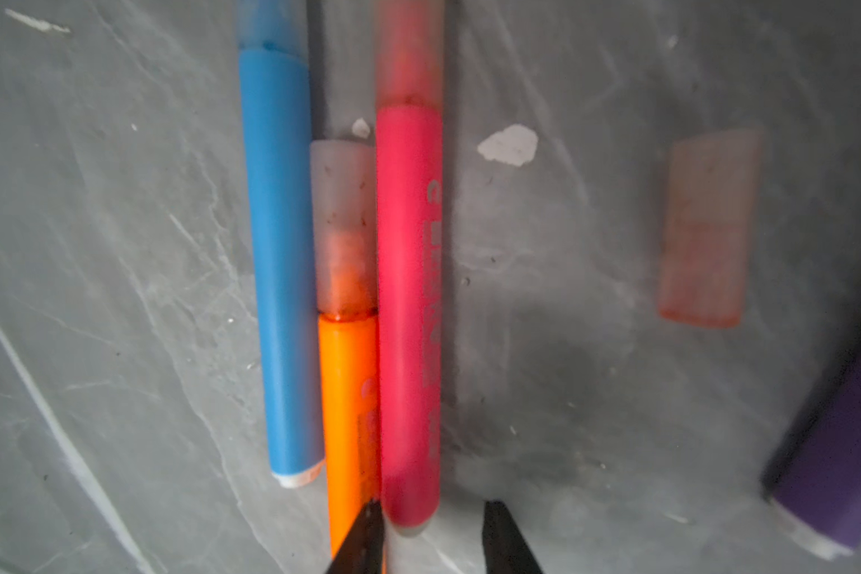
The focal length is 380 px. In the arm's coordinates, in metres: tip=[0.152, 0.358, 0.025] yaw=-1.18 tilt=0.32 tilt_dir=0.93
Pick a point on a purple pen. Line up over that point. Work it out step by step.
Purple pen: pixel (856, 417)
Going straight down, the gripper lands at: (425, 518)
Gap right in the picture ≈ 0.093 m
Gap up in the picture ≈ 0.030 m
Picture right, in the arm's axes = (cos(yaw), sin(yaw)) = (cos(-1.18), sin(-1.18)) = (0.381, -0.925)
Picture up, in the arm's axes = (-sin(yaw), cos(yaw)) = (0.925, 0.381)
Move = gap right · picture right + gap up · picture up = 0.093 · (0.381, -0.925) + 0.030 · (0.925, 0.381) = (0.063, -0.075) m
Target = tip + move = (0.152, 0.358) + (0.063, -0.075) = (0.215, 0.283) m
Distance to move = √(0.063² + (-0.075)²) = 0.098 m
Lined up already (within 0.02 m)? 0.098 ≥ 0.02, so no
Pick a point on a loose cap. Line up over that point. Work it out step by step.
Loose cap: pixel (708, 226)
Going straight down, the gripper lands at: (425, 518)
Gap right in the picture ≈ 0.056 m
Gap up in the picture ≈ 0.068 m
Picture right, in the arm's axes = (cos(yaw), sin(yaw)) = (cos(-1.18), sin(-1.18)) = (0.381, -0.925)
Picture up, in the arm's axes = (-sin(yaw), cos(yaw)) = (0.925, 0.381)
Move = gap right · picture right + gap up · picture up = 0.056 · (0.381, -0.925) + 0.068 · (0.925, 0.381) = (0.084, -0.026) m
Target = tip + move = (0.152, 0.358) + (0.084, -0.026) = (0.236, 0.332) m
Distance to move = √(0.084² + (-0.026)²) = 0.088 m
Lined up already (within 0.02 m)? 0.088 ≥ 0.02, so no
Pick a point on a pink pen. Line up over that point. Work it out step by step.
Pink pen: pixel (409, 301)
Going straight down, the gripper lands at: (425, 518)
Gap right in the picture ≈ -0.004 m
Gap up in the picture ≈ 0.053 m
Picture right, in the arm's axes = (cos(yaw), sin(yaw)) = (cos(-1.18), sin(-1.18)) = (0.381, -0.925)
Picture up, in the arm's axes = (-sin(yaw), cos(yaw)) = (0.925, 0.381)
Move = gap right · picture right + gap up · picture up = -0.004 · (0.381, -0.925) + 0.053 · (0.925, 0.381) = (0.048, 0.024) m
Target = tip + move = (0.152, 0.358) + (0.048, 0.024) = (0.200, 0.382) m
Distance to move = √(0.048² + 0.024²) = 0.054 m
Lined up already (within 0.02 m)? 0.054 ≥ 0.02, so no
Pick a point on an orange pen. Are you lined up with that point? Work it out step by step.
Orange pen: pixel (348, 400)
Going straight down, the gripper lands at: (425, 518)
Gap right in the picture ≈ -0.020 m
Gap up in the picture ≈ 0.029 m
Picture right, in the arm's axes = (cos(yaw), sin(yaw)) = (cos(-1.18), sin(-1.18)) = (0.381, -0.925)
Picture up, in the arm's axes = (-sin(yaw), cos(yaw)) = (0.925, 0.381)
Move = gap right · picture right + gap up · picture up = -0.020 · (0.381, -0.925) + 0.029 · (0.925, 0.381) = (0.019, 0.030) m
Target = tip + move = (0.152, 0.358) + (0.019, 0.030) = (0.171, 0.388) m
Distance to move = √(0.019² + 0.030²) = 0.036 m
Lined up (within 0.02 m)? 0.036 ≥ 0.02, so no
